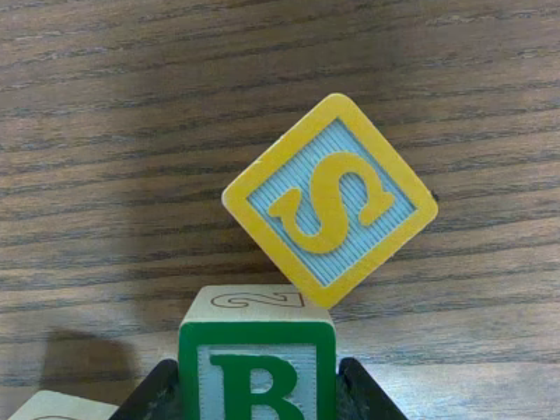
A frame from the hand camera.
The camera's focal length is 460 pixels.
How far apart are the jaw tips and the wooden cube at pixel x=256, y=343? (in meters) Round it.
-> 0.02 m
